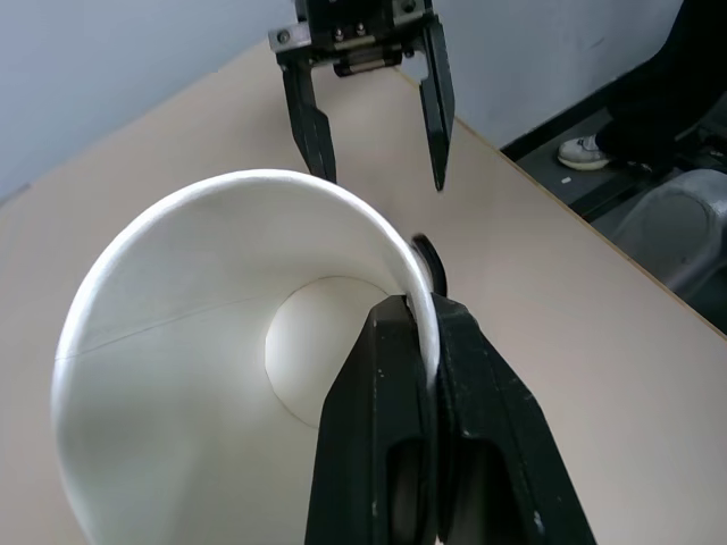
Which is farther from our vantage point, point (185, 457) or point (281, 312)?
point (281, 312)

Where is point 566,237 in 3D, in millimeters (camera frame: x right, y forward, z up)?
(138, 305, 26)

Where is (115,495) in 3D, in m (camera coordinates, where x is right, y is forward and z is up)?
(-0.042, 0.075, -0.037)

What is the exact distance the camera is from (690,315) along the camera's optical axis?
0.857 ft

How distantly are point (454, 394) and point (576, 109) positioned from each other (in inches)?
51.45

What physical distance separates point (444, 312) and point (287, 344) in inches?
3.04

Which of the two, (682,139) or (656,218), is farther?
(682,139)

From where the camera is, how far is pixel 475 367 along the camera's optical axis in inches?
2.56

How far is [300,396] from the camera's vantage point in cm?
13.7

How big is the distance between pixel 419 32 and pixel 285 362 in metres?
0.160

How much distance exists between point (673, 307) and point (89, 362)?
0.301 meters

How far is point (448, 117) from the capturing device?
202 mm

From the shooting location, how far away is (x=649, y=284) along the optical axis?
27.7 cm

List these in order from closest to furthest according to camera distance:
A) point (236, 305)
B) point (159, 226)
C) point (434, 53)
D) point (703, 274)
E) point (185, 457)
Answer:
point (159, 226) < point (185, 457) < point (236, 305) < point (434, 53) < point (703, 274)

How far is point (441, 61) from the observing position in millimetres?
204

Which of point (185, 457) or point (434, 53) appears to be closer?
point (185, 457)

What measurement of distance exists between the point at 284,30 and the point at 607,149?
3.581 ft

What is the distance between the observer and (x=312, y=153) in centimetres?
21.4

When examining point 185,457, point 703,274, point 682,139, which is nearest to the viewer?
point 185,457

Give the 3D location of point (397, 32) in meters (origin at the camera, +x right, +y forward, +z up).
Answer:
(0.015, 0.200, 0.109)

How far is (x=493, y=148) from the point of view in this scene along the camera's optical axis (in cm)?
35.8

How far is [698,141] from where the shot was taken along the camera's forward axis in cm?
97.6
